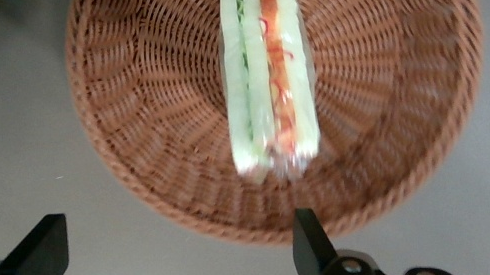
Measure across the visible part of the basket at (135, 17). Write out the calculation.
Real size ≈ 28.7 cm
Edge pixels: (66, 45), (480, 45)
Size in pixels = 480 − 66 = 414 px
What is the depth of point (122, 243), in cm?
39.8
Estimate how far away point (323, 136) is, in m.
0.334
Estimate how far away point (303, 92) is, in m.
0.222
